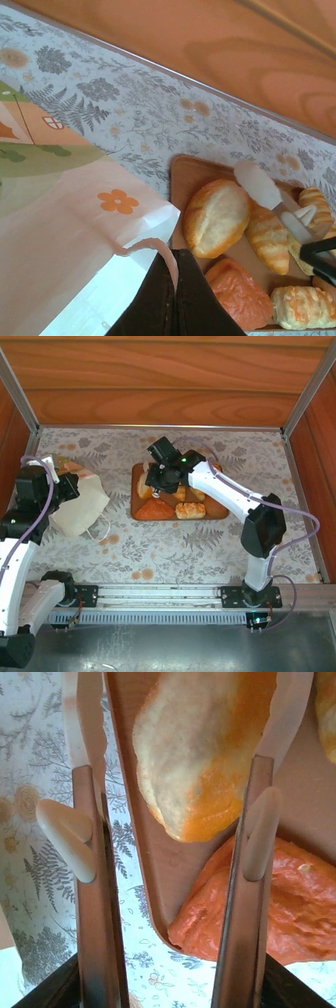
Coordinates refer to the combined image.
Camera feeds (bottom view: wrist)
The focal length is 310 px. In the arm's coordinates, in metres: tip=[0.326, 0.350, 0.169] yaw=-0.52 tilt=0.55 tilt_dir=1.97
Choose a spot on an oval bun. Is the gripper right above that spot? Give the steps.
Oval bun: at (200, 759)
Where the gripper would land: (168, 964)
Offset right in the picture ≈ -0.021 m (measured parallel to the ground, though from here the point appears right of the landing spot)
Offset up in the picture ≈ 0.078 m
Picture right, in the arm's axes = (cos(yaw), sin(yaw)) = (cos(-0.52), sin(-0.52)) = (0.868, -0.497)
Picture up, in the arm's axes = (-sin(yaw), cos(yaw)) = (0.497, 0.868)
Move = offset right × picture right + offset up × picture up = -0.021 × (0.868, -0.497) + 0.078 × (0.497, 0.868) = (0.021, 0.078) m
Target = tip + move = (0.326, 0.350) + (0.021, 0.078) = (0.347, 0.428) m
Length of the move = √(0.021² + 0.078²) = 0.081 m
Lined up (within 0.02 m)? 0.081 ≥ 0.02, so no
